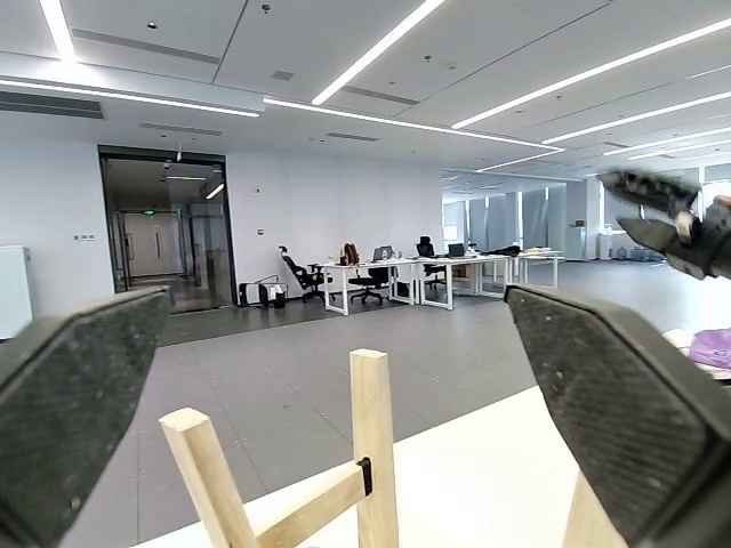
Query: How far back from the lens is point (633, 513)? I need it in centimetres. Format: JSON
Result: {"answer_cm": 5.6}
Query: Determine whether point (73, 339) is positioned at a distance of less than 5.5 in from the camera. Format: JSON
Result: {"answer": true}
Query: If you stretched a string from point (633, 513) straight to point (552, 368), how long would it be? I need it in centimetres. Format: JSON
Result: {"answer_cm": 2.8}
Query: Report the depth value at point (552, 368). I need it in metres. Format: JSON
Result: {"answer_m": 0.076}
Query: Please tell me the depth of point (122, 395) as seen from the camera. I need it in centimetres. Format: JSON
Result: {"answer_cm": 7.6}
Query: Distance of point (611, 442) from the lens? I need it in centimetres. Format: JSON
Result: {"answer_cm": 6.0}
